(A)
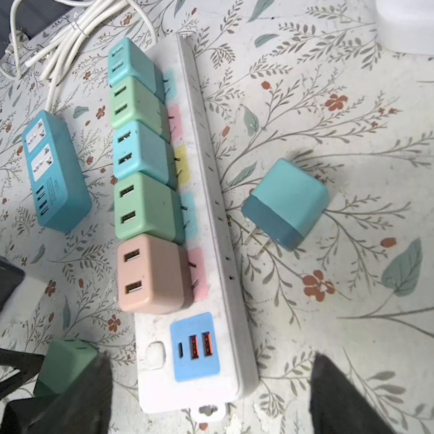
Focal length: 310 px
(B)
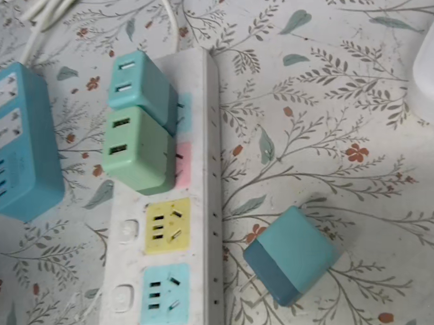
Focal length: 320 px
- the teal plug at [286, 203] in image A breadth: 1.7 inches.
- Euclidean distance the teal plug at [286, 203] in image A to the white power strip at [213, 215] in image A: 2.1 inches.
